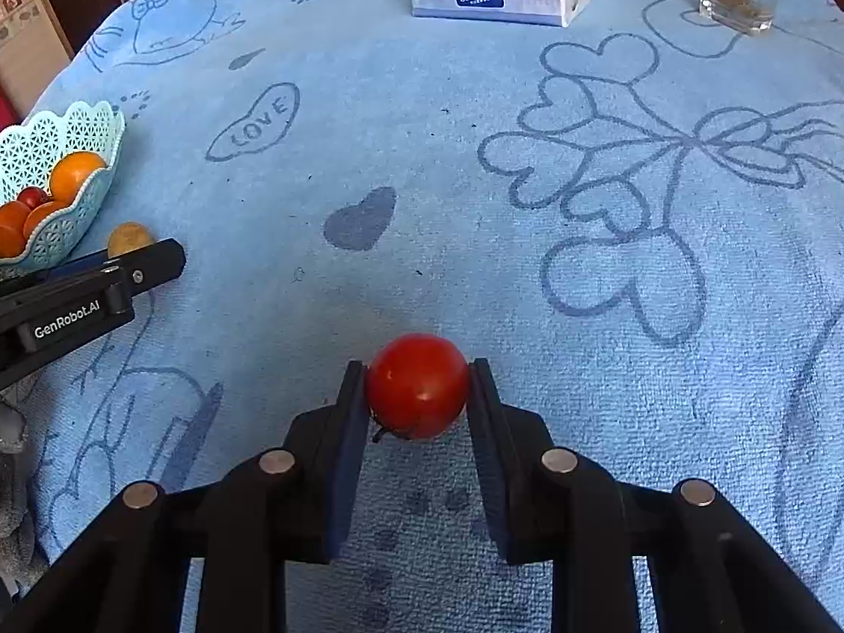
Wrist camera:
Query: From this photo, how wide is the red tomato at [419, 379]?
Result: 25 mm
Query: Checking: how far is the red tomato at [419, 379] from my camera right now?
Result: 107 mm
